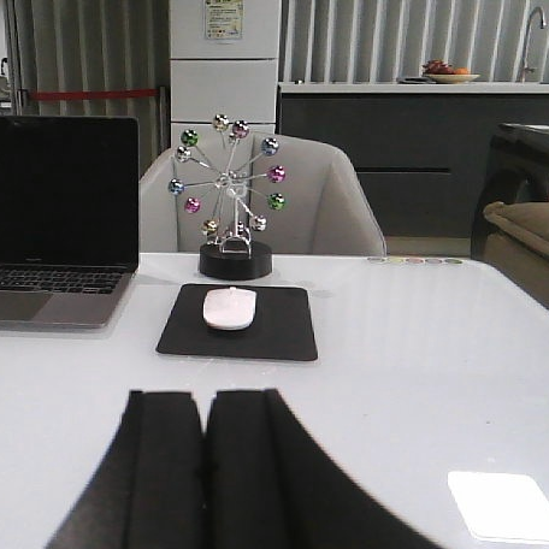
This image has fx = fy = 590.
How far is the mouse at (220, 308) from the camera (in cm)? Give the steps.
True span ≈ 5.7 cm
Opposite edges: (202, 308), (254, 308)
Apparent span = 254 - 202 = 52 px
Depth = focal length · true span / apparent span = 590 · 5.7 / 52 = 64.7 cm
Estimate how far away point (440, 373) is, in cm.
56.7
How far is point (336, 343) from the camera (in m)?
0.629
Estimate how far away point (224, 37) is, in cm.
319.7
